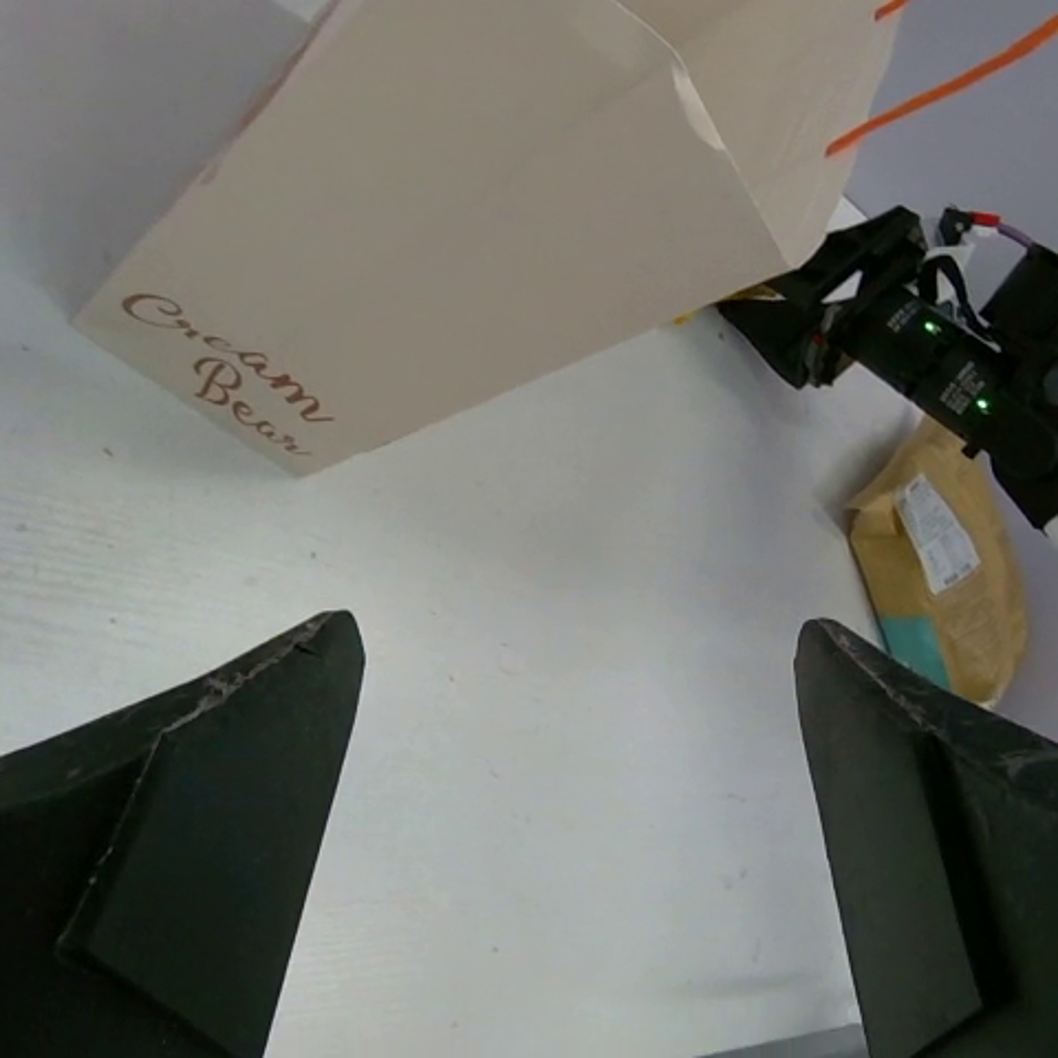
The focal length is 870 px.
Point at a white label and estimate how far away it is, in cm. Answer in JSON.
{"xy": [942, 563], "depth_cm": 69.2}
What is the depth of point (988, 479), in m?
0.777
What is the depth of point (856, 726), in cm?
11.3
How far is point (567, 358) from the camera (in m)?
0.273
